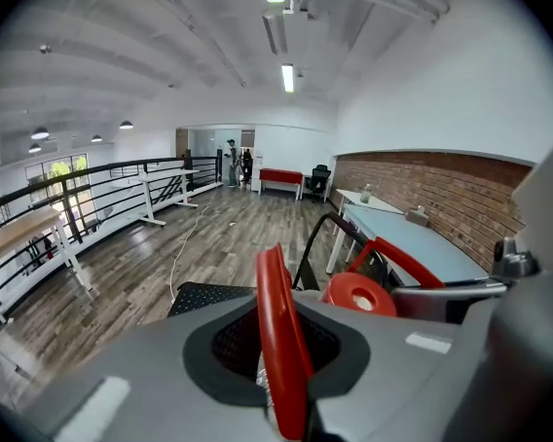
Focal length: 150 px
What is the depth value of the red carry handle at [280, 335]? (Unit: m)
It's 0.069 metres away.
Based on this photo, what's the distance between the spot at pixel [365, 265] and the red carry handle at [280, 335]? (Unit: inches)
That's roughly 75.1 inches.
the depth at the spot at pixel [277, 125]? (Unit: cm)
About 398.8 centimetres from the camera.
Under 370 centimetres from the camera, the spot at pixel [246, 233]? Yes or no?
Yes
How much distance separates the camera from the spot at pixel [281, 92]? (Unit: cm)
It's about 357.8 centimetres away.
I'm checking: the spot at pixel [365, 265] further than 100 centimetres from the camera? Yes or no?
Yes
